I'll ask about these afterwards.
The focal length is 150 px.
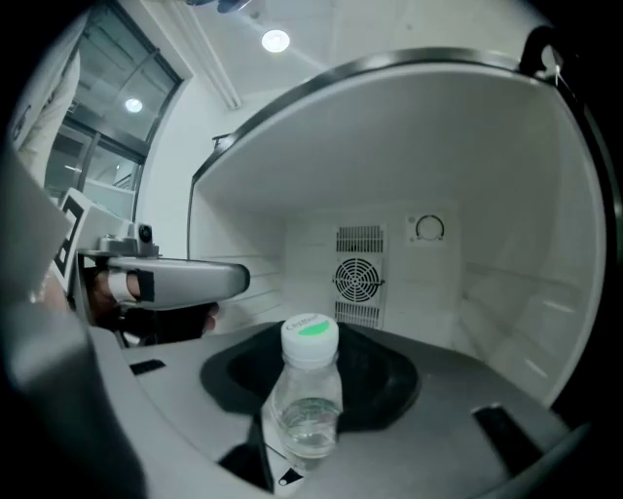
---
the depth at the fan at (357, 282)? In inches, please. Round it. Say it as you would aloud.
Ten inches

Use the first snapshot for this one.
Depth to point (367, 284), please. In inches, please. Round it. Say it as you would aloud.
Ten inches

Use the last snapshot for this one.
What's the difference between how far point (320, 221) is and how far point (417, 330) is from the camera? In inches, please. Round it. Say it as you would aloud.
Four inches

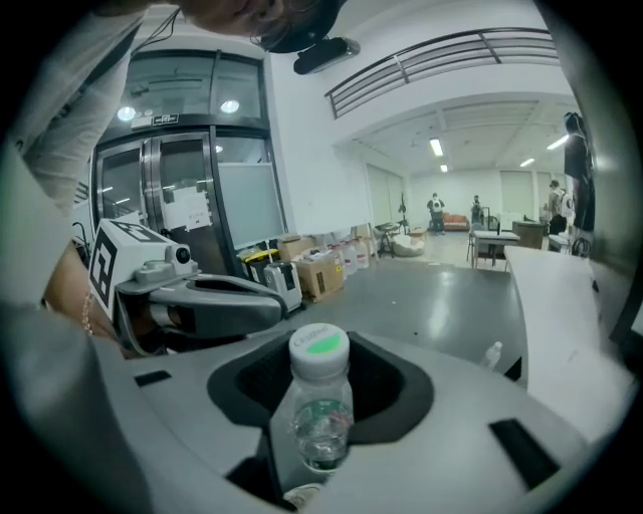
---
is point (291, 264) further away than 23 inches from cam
Yes

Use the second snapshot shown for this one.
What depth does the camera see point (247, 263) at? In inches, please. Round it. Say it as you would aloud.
Eighty-one inches

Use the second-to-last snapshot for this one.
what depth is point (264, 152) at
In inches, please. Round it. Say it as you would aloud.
Five inches

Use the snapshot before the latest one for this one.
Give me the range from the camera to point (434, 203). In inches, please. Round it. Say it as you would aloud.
Seven inches

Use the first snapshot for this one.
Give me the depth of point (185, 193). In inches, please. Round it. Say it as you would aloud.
Eighty-four inches

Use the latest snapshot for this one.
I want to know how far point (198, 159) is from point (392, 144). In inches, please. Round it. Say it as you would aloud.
One hundred sixty-four inches

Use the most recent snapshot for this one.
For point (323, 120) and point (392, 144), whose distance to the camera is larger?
Point (392, 144)

